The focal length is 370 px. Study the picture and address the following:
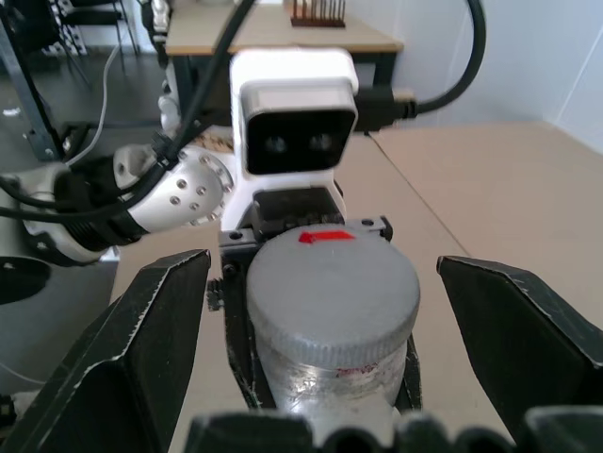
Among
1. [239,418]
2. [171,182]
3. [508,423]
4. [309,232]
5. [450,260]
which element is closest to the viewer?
[239,418]

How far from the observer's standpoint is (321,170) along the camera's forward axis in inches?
6.14

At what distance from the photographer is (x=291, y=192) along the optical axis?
0.158 m

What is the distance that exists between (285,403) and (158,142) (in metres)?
0.134

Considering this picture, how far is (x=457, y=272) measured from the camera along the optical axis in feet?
0.303

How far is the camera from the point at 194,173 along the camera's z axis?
8.80 inches

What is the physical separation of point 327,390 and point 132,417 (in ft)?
0.153

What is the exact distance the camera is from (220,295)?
14.4cm

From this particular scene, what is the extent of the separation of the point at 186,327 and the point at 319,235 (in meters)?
0.051

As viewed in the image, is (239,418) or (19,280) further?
(19,280)

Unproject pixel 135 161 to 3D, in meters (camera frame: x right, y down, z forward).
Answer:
(-0.102, -0.041, 0.234)

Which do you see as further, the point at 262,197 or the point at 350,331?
the point at 262,197

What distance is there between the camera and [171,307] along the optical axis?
2.89 inches

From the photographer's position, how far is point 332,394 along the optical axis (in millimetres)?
92

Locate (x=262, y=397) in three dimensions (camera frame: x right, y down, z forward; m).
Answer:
(-0.010, 0.051, 0.110)

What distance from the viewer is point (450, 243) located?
456 millimetres

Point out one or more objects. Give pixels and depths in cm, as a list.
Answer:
- lid (332, 287): 9.5 cm
